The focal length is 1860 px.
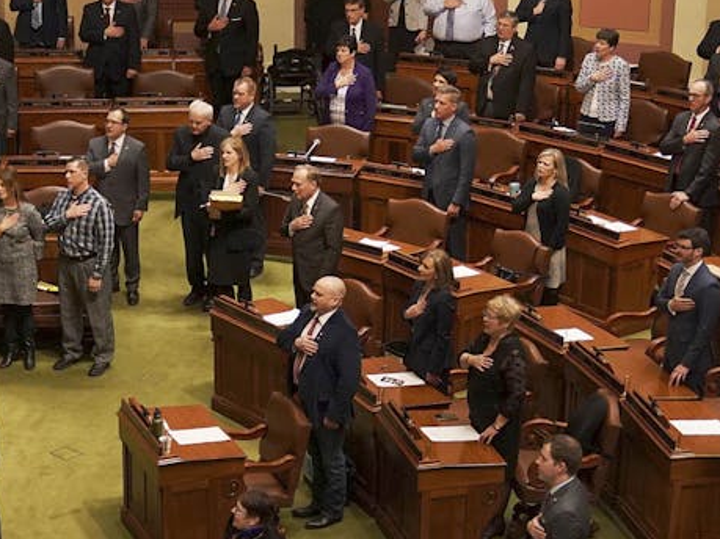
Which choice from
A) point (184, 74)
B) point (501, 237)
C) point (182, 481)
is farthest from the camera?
point (184, 74)

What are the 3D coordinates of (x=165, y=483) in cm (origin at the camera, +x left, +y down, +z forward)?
(107, 118, 1019)

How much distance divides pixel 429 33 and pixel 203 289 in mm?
4960

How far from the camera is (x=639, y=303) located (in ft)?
44.8

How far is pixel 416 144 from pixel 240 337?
9.10ft

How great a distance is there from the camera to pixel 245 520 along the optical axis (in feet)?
26.2

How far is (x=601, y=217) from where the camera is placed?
46.9ft

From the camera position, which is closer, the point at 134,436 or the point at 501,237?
the point at 134,436

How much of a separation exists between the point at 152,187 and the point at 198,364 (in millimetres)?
4108

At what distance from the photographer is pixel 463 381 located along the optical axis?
11.9 metres

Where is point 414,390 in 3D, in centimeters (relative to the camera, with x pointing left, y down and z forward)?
(-32, 72, 1107)

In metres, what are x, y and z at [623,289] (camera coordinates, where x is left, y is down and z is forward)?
(-1.90, 0.14, 13.57)

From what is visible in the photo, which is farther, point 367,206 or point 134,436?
point 367,206

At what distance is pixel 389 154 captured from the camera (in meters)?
16.4

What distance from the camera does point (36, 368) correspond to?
13.2 m

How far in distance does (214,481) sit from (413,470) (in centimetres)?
111

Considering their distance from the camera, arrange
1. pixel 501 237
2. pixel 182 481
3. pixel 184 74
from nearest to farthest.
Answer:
pixel 182 481 → pixel 501 237 → pixel 184 74

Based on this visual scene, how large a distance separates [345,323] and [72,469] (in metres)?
2.25

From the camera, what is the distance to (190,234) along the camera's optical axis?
46.2 ft

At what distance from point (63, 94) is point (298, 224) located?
4.93m

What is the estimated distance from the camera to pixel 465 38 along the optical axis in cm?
1766

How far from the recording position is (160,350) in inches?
532

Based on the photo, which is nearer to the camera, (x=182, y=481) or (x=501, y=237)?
(x=182, y=481)
